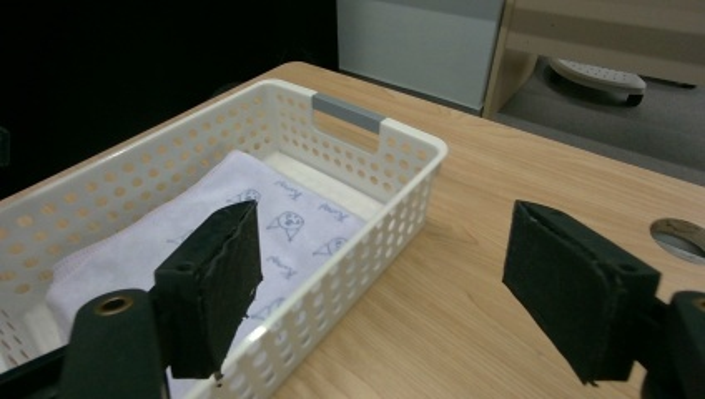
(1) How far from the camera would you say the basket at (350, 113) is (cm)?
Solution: 31.4 centimeters
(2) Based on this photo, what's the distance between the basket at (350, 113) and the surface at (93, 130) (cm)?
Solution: 84.6 centimeters
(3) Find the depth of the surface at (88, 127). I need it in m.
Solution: 0.863 meters
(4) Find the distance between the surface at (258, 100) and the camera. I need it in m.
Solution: 0.365 meters
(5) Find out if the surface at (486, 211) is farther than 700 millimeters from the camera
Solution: no
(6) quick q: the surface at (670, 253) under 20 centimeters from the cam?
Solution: no
